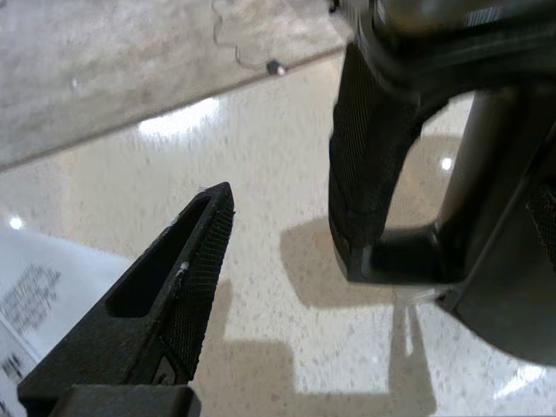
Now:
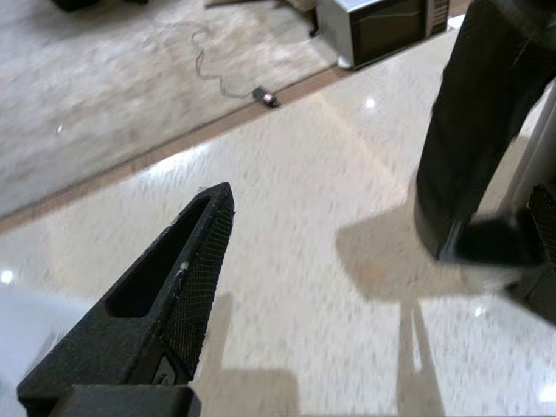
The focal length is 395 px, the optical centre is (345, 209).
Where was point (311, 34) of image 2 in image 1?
[331, 11]
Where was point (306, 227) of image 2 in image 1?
[274, 195]
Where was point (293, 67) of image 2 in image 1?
[310, 43]
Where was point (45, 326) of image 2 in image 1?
[27, 261]
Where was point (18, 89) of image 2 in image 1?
[37, 40]
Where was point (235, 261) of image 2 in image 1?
hidden
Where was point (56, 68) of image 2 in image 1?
[76, 22]
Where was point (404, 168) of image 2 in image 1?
hidden
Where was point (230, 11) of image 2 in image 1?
out of view
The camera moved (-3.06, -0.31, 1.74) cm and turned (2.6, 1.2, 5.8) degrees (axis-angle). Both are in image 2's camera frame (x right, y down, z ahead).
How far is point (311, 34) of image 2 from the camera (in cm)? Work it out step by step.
In image 1: (331, 11)
Lens distortion: small
With the camera's turn undone = (331, 11) rotated by (-2.6, -1.2, -5.8) degrees = (304, 35)
Disparity in x = 304 − 311 = -7 px, too small to triangulate
Depth ≈ 186.4 cm
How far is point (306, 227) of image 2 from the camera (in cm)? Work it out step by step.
In image 1: (274, 195)
Lens distortion: small
With the camera's turn undone = (274, 195) rotated by (-2.6, -1.2, -5.8) degrees = (265, 221)
Disparity in x = 265 − 306 = -41 px
Pixels from centre = 265 − 345 = -80 px
Depth = (focal length × move right − pixels from centre × move ahead) ÷ disparity = (395 × (-3.06) − (-80) × 1.74) ÷ (-41) = (-1208.7 − (-139.2)) ÷ (-41) = -1069.5 ÷ (-41) = 26.1 cm
